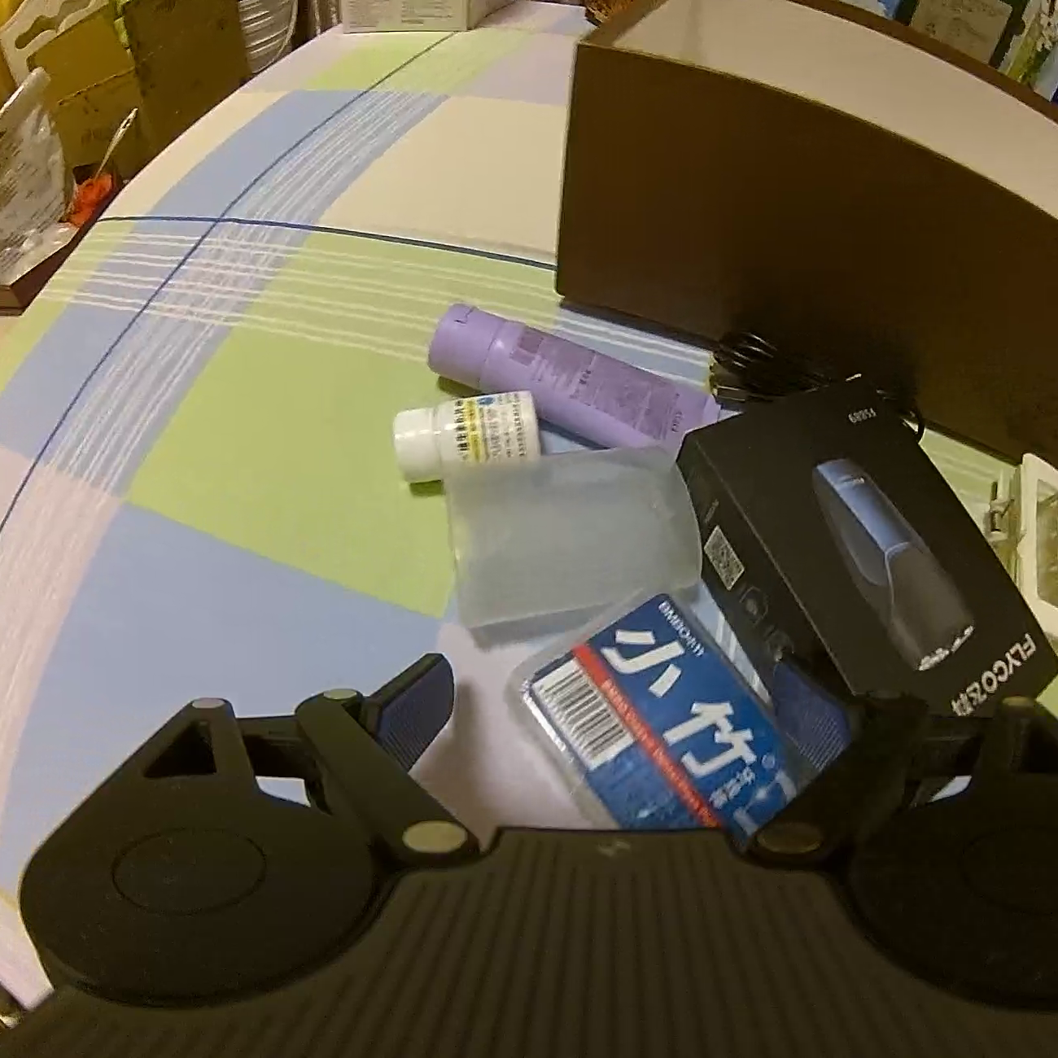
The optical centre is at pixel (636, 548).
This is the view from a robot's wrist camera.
where is the purple tube relative to the camera? answer as x, y, z in centimetres, using x right, y down, z forward.

[-0.3, -4.0, 19.5]

What are the coordinates, in centimetres, of the frosted plastic cup in a camera-centered frame with axes x right, y down, z forward?

[-1.2, 0.1, 16.9]

Determine the 3D coordinates of the small white bottle in the camera frame, defined as x right, y down, z forward, and express them in centimetres.

[-3.9, -2.9, 17.4]

The camera defines the axes x right, y down, z forward. What's the position of the blue pack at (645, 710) relative to it in centimetres?

[0.6, 4.2, 13.6]

